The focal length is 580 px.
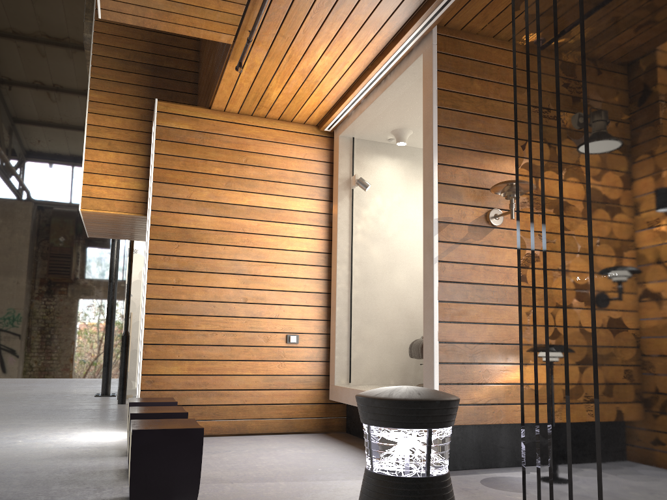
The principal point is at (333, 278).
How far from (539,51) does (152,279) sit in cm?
440

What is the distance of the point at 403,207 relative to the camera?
19.4ft

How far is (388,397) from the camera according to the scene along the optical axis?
4.60 feet

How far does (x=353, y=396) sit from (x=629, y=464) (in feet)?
13.0

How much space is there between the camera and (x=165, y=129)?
5352mm

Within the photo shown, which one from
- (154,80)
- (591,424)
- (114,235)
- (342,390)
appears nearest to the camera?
(591,424)

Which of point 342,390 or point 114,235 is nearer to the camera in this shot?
point 342,390

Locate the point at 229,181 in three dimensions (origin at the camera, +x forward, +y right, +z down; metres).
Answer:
(5.50, -0.99, -0.92)

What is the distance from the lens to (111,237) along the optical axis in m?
7.58

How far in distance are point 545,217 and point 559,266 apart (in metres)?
0.11

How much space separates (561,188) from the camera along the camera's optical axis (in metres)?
1.24

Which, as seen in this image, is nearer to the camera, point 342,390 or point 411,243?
point 342,390

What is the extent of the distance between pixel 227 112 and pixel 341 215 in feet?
4.88

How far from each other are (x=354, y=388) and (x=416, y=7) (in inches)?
118

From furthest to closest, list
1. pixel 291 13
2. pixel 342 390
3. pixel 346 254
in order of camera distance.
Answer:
pixel 346 254
pixel 342 390
pixel 291 13

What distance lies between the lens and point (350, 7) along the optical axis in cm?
385

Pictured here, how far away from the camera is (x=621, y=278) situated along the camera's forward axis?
116 cm

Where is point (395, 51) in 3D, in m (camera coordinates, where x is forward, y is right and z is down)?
(4.27, 0.46, -1.69)

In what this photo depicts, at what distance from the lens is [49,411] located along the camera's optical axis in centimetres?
705

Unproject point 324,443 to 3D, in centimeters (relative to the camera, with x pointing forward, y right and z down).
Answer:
(493, -8, 141)

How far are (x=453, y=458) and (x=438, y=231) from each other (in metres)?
1.53

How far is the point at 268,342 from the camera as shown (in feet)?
17.9

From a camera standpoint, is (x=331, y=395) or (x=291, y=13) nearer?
(x=291, y=13)
